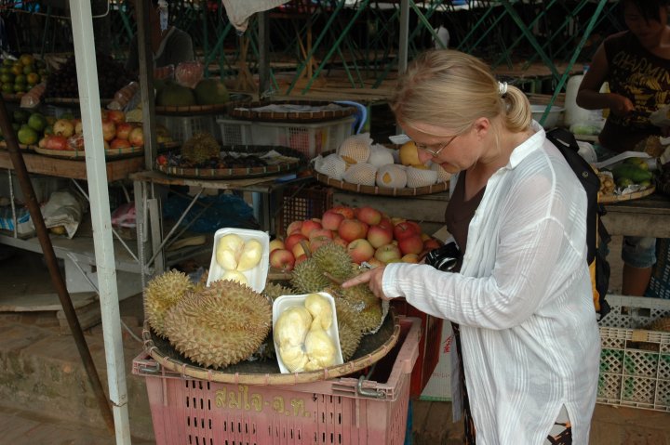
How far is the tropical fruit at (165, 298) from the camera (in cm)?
175.5
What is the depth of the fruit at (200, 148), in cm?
322.0
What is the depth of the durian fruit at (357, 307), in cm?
179.0
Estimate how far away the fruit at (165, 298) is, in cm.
175.5
